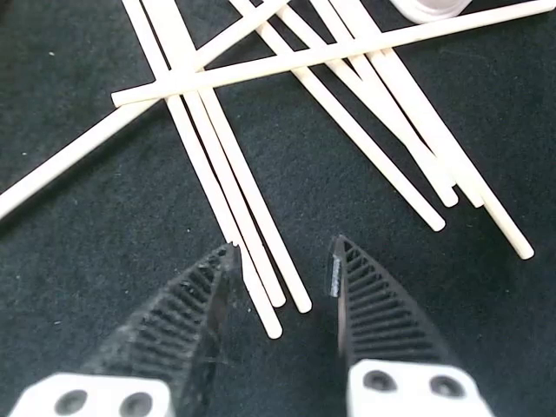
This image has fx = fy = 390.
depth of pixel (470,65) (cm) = 17.1
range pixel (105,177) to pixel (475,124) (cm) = 15.6
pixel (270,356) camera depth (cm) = 16.1
